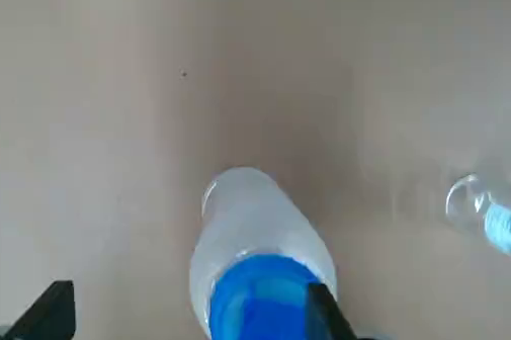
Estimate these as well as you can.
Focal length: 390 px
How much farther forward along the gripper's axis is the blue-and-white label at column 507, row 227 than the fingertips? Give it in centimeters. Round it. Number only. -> 18
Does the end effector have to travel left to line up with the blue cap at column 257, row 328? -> no
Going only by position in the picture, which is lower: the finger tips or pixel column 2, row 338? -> pixel column 2, row 338
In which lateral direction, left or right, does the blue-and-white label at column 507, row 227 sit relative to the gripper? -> right
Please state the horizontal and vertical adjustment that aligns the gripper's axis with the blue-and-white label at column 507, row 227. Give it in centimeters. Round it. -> right: 26, down: 3
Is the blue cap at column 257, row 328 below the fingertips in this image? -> yes
